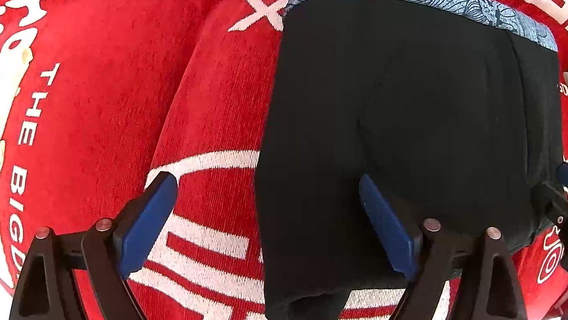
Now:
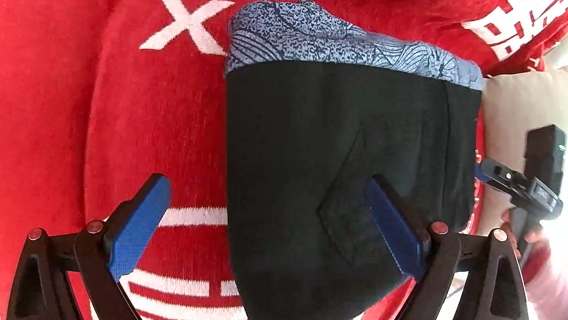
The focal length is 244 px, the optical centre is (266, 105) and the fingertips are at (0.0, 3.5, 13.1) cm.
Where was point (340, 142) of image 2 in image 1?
[375, 62]
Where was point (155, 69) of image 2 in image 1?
[236, 44]
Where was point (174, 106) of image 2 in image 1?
[248, 69]
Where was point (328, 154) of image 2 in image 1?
[362, 74]
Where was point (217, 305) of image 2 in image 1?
[251, 275]
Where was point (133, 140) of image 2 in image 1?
[209, 100]
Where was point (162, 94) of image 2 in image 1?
[239, 60]
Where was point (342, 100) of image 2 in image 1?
[376, 26]
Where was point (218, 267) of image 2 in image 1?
[259, 222]
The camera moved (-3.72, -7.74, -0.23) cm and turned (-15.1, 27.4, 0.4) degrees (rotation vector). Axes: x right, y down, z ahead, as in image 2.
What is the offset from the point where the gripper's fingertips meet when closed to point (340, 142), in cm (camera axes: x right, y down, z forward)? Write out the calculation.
Match in image 1: (375, 62)
Lens distortion: small
With the camera's turn undone = (375, 62) rotated by (15.1, -27.4, -0.4) degrees = (254, -3)
Parallax in y = -3 − 142 = -145 px
Pixels from centre = -3 − 105 = -108 px
Depth = (focal length × move down − pixels from centre × move ahead) / parallax = (244 × (-7.74) − (-108) × (-0.23)) / (-145) = (-1888.56 − 24.84) / (-145) = -1913.4 / (-145) = 13.2 cm
Right of the camera ≈ 4.2 cm
Down from the camera ≈ 2.1 cm
From the fingertips = (right, down, depth) − fingertips = (4.2, 2.1, 13.2) − (0.0, 3.5, 13.1) = (4.2, -1.4, 0.1) cm
Between the fingers? maybe
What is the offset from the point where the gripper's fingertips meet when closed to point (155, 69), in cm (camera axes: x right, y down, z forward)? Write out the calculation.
Match in image 1: (236, 44)
Lens distortion: small
With the camera's turn undone = (236, 44) rotated by (15.1, -27.4, -0.4) degrees = (83, -55)
Parallax in y = -55 − 69 = -124 px
Pixels from centre = -55 − 105 = -160 px
Depth = (focal length × move down − pixels from centre × move ahead) / parallax = (244 × (-7.74) − (-160) × (-0.23)) / (-124) = (-1888.56 − 36.8) / (-124) = -1925.36 / (-124) = 15.5 cm
Right of the camera ≈ -7.7 cm
Down from the camera ≈ -2.5 cm
From the fingertips = (right, down, depth) − fingertips = (-7.7, -2.5, 15.5) − (0.0, 3.5, 13.1) = (-7.7, -6.0, 2.4) cm
Between the fingers? no
